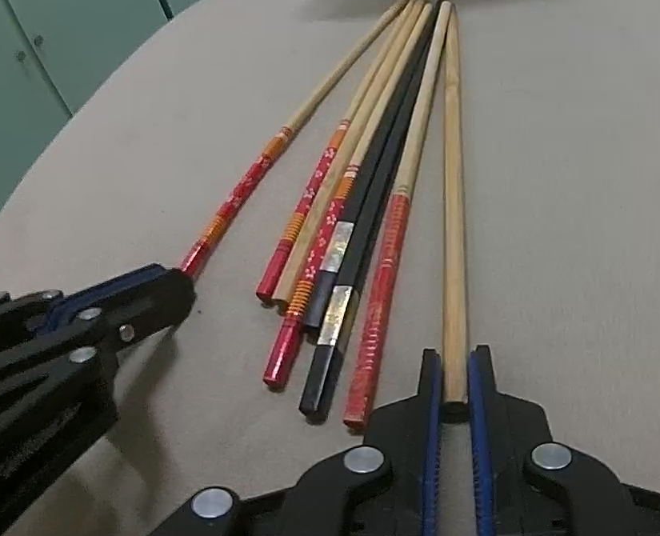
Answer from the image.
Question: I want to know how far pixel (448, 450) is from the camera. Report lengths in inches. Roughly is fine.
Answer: 4 inches.

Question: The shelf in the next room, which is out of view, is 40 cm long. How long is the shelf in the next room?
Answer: The shelf in the next room is 40 cm long.

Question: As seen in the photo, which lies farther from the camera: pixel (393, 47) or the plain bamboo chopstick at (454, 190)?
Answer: Pixel (393, 47).

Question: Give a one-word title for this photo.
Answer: Chopsticks

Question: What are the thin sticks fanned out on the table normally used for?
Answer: Picking up food

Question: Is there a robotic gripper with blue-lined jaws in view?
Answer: Yes, a black gripper with blue-lined jaws is in view.

